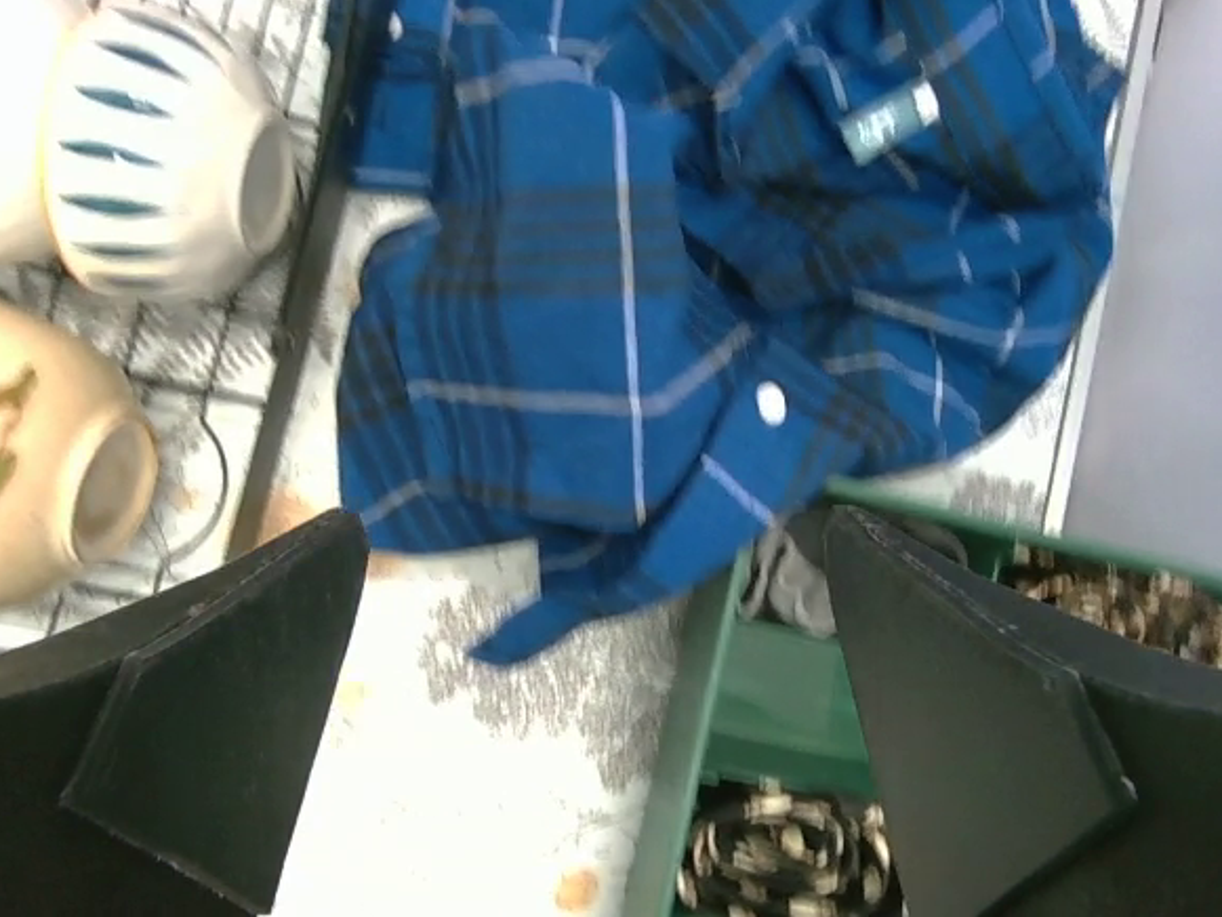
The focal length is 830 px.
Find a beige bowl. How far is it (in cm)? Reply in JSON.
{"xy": [41, 444], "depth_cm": 26.5}
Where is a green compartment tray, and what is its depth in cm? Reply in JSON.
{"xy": [760, 697], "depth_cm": 39.7}
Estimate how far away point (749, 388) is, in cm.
31.3
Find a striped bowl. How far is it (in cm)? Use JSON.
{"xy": [167, 133], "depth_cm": 27.2}
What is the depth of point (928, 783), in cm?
10.3
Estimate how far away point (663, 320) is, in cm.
26.9
